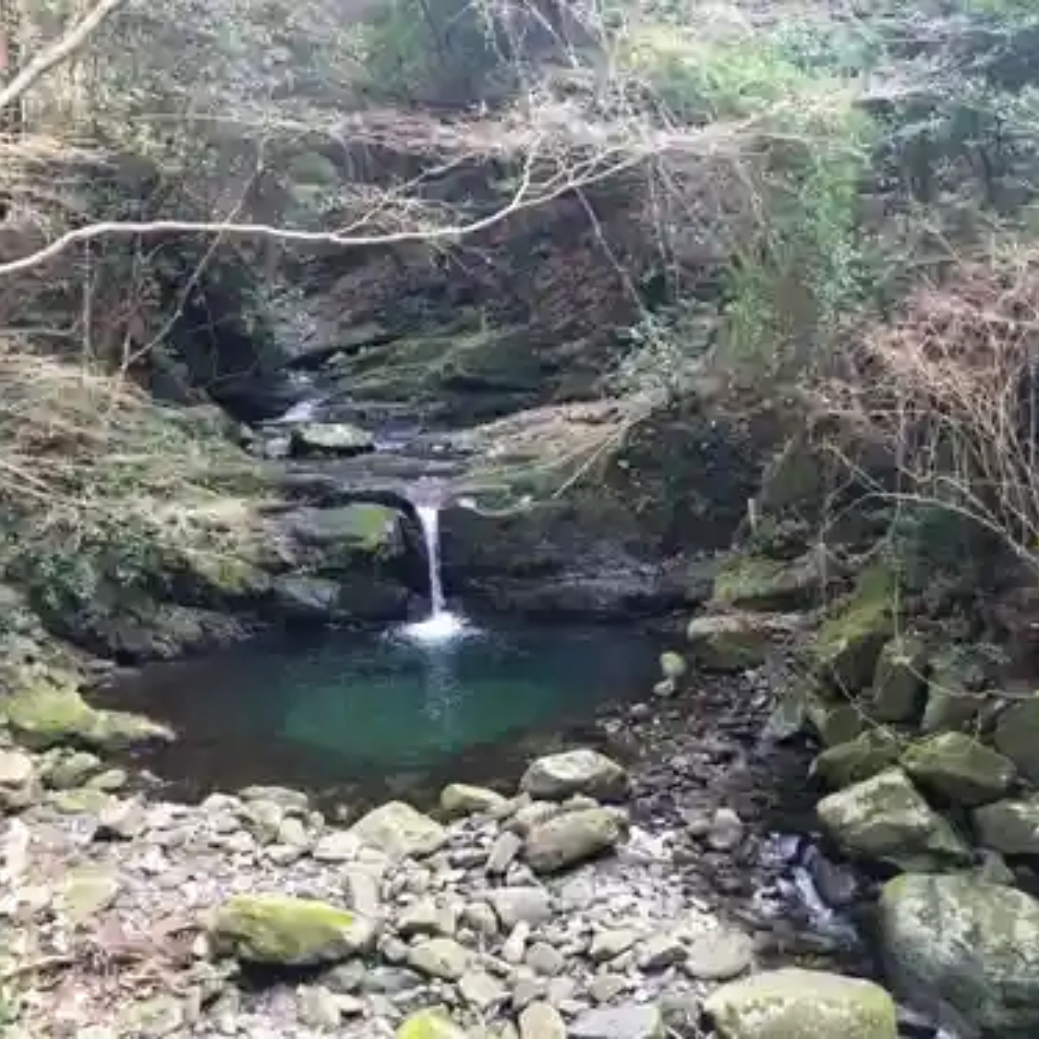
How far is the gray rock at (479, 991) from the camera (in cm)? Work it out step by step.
Endpoints: (457, 992), (510, 992)
Actual span ≈ 23.1 cm
Span in pixels = 510 − 457 = 53 px
Focal length ≈ 1220 px
Distance from the camera = focal length × actual span / span in pixels = 1220 × 23.1 / 53 = 531.7 cm
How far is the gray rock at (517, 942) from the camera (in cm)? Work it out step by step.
Endpoints: (525, 922), (508, 961)
Actual span ≈ 20.3 cm
Span in pixels = √((525 − 508)² + (961 − 922)²) = 43 px
Distance from the camera = focal length × actual span / span in pixels = 1220 × 20.3 / 43 = 576.0 cm
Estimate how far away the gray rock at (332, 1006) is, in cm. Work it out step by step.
Endpoints: (299, 989), (360, 1013)
Actual span ≈ 27.7 cm
Span in pixels = √((360 − 299)² + (1013 − 989)²) = 66 px
Distance from the camera = focal length × actual span / span in pixels = 1220 × 27.7 / 66 = 512.0 cm
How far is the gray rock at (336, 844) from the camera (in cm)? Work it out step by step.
Endpoints: (314, 846), (361, 847)
Actual span ≈ 24.9 cm
Span in pixels = √((361 − 314)² + (847 − 846)²) = 47 px
Distance from the camera = focal length × actual span / span in pixels = 1220 × 24.9 / 47 = 646.3 cm
